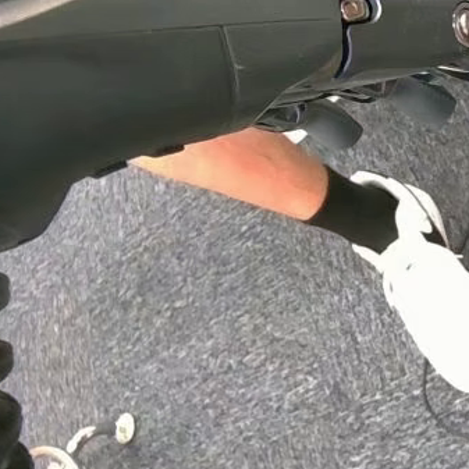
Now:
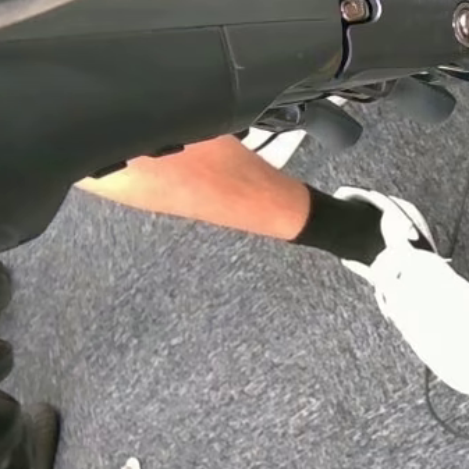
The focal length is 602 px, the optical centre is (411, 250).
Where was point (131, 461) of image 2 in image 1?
[126, 417]
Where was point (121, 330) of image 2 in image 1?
[126, 287]
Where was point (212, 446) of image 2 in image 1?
[206, 411]
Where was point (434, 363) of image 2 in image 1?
[433, 357]
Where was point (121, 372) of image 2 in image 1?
[123, 328]
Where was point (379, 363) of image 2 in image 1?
[379, 350]
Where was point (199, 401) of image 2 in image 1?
[198, 366]
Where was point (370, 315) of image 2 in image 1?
[375, 300]
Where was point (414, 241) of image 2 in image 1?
[426, 234]
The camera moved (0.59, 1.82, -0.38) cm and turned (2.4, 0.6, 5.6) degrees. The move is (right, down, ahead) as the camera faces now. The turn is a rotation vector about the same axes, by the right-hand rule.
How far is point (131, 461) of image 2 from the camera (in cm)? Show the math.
Match in image 1: (126, 417)
Lens distortion: small
With the camera's turn undone = (126, 417) rotated by (-2.4, -0.6, -5.6) degrees = (134, 473)
Parallax in y = 473 - 461 = 12 px
Pixels from centre = 473 - 250 = 223 px
Depth = (focal length * move down - pixels from centre * move ahead) / parallax = (602 * 1.82 - 223 * (-0.38)) / 12 = (1095.64 - (-84.74)) / 12 = 1180.38 / 12 = 98.4 cm
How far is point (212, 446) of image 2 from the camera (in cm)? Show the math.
Match in image 1: (206, 411)
Lens distortion: small
With the camera's turn undone = (206, 411) rotated by (-2.4, -0.6, -5.6) degrees = (214, 459)
Parallax in y = 459 - 446 = 13 px
Pixels from centre = 459 - 250 = 209 px
Depth = (focal length * move down - pixels from centre * move ahead) / parallax = (602 * 1.82 - 209 * (-0.38)) / 13 = (1095.64 - (-79.42)) / 13 = 1175.06 / 13 = 90.4 cm
